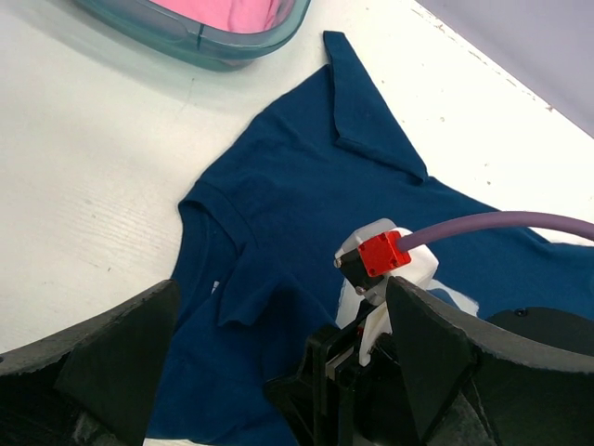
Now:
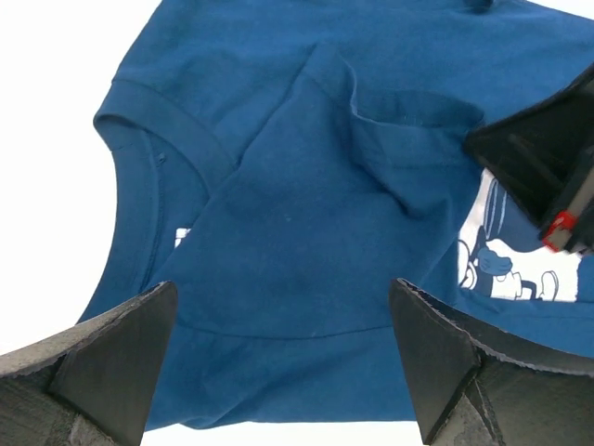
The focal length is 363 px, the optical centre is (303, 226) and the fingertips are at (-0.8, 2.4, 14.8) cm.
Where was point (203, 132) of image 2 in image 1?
[243, 223]
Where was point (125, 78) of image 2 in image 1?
[205, 181]
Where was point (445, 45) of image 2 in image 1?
[394, 199]
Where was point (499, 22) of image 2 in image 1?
[426, 193]
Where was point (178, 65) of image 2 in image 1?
[239, 180]
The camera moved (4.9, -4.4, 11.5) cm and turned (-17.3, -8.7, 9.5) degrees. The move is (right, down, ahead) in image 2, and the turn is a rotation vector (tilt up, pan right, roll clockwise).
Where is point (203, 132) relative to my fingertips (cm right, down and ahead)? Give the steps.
In image 1: (243, 223)
Lens distortion: small
With the camera's turn undone = (243, 223) rotated by (17.3, 8.7, -9.5) degrees = (288, 117)
Shift in x = 288 - 203 = 85 px
Pixels from centre = 288 - 303 = -15 px
Depth = (focal length * move right - pixels from centre * move ahead) / shift = (363 * 4.9 - (-15) * 11.5) / 85 = (1778.7 - (-172.5)) / 85 = 1951.2 / 85 = 23.0 cm
Right of the camera = (x - centre x) * depth / focal length = (203 - 303) * 23.0 / 363 = -6.3 cm
Down from the camera = (y - centre y) * depth / focal length = (132 - 226) * 23.0 / 363 = -6.0 cm
Offset = (right, down, depth) - fingertips = (-6.3, -6.0, 23.0) - (-0.8, 2.4, 14.8) = (-5.5, -8.4, 8.2) cm
If I closed now, would that point be between the fingertips? no
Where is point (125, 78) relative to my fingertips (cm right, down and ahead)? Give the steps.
In image 1: (205, 181)
Lens distortion: small
With the camera's turn undone = (205, 181) rotated by (17.3, 8.7, -9.5) degrees = (241, 79)
Shift in x = 241 - 125 = 116 px
Pixels from centre = 241 - 303 = -62 px
Depth = (focal length * move right - pixels from centre * move ahead) / shift = (363 * 4.9 - (-62) * 11.5) / 116 = (1778.7 - (-713)) / 116 = 2491.7 / 116 = 21.5 cm
Right of the camera = (x - centre x) * depth / focal length = (125 - 303) * 21.5 / 363 = -10.5 cm
Down from the camera = (y - centre y) * depth / focal length = (78 - 226) * 21.5 / 363 = -8.8 cm
Offset = (right, down, depth) - fingertips = (-10.5, -8.8, 21.5) - (-0.8, 2.4, 14.8) = (-9.7, -11.2, 6.7) cm
If I closed now, would that point be between the fingertips? no
